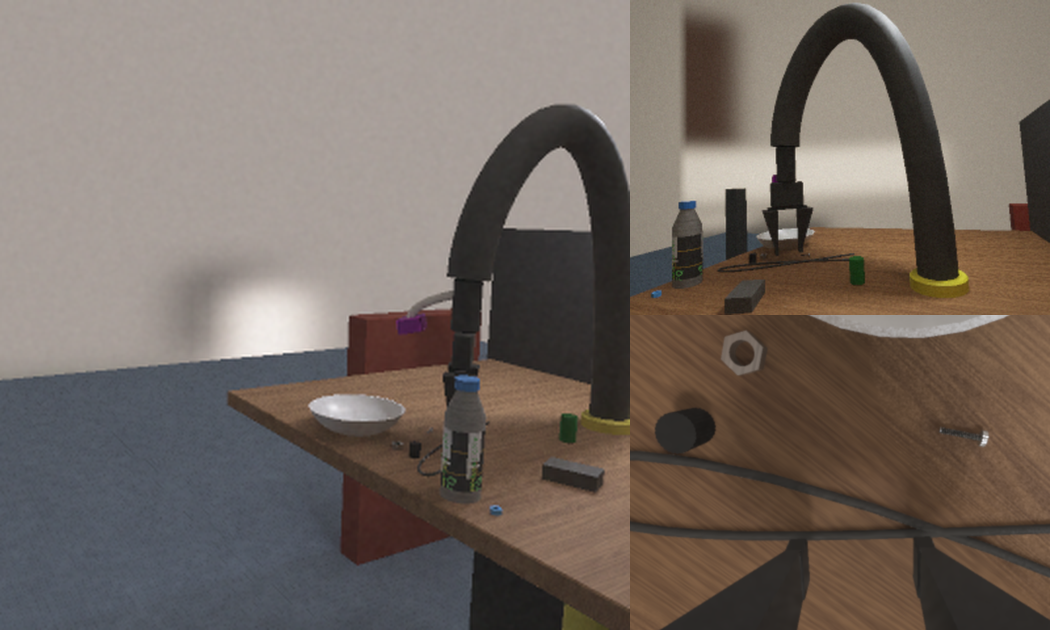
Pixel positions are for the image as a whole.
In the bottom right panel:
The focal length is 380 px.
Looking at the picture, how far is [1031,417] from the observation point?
0.165m

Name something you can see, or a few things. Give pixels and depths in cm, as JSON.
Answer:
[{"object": "cap", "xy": [685, 429], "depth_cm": 15.5}, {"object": "bolt", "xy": [970, 435], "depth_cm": 16.4}, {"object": "nut", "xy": [732, 357], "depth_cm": 16.2}]

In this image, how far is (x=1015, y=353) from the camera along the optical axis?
0.159 meters

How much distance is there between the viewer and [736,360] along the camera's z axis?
16.4cm

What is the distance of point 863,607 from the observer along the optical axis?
0.639 feet

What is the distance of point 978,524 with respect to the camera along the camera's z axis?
0.180 m

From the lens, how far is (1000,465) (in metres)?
0.171

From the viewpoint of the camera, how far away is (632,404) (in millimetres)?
175

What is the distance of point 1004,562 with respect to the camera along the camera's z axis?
184 millimetres
